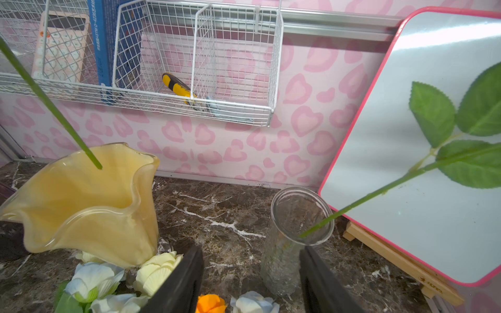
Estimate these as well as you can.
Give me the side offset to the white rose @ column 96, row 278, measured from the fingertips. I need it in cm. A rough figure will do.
left 25 cm
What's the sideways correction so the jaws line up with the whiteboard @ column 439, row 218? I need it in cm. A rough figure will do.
right 32 cm
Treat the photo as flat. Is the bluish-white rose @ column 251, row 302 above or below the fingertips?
below
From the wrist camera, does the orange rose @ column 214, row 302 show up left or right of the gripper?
left
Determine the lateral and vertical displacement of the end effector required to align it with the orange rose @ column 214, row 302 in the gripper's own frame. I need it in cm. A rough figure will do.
left 5 cm, down 22 cm
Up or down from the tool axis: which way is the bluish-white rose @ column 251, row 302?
down
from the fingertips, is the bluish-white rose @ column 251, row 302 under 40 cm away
yes
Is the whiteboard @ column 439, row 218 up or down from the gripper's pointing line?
down
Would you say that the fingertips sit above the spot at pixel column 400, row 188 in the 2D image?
no
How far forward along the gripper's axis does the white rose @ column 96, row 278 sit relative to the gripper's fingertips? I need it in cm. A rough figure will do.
about 11 cm
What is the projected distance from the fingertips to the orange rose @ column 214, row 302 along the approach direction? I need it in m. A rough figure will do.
about 0.08 m
